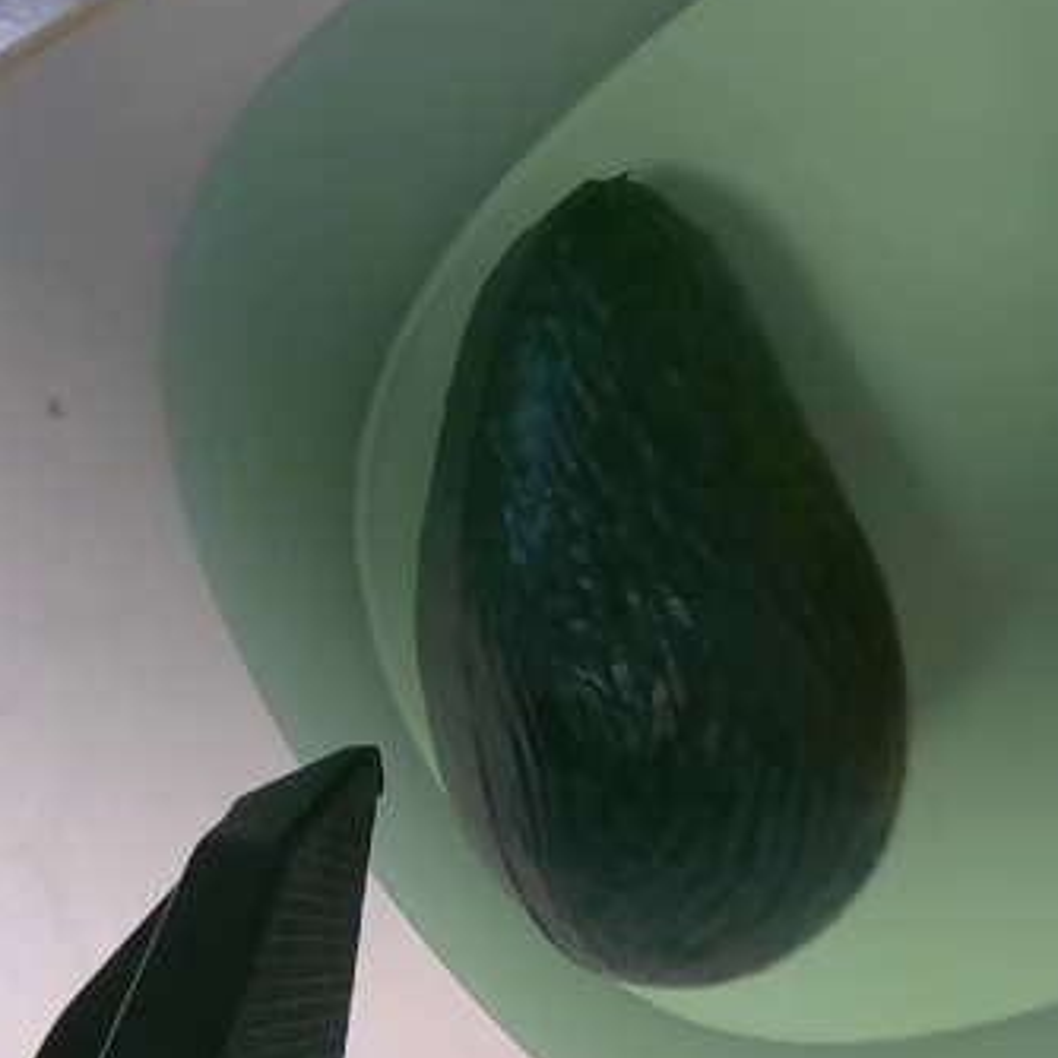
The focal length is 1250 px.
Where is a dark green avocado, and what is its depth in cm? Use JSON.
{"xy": [654, 619], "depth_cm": 13.7}
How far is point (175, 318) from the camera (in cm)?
15.7
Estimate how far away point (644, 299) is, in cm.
13.6
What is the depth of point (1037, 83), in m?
0.15
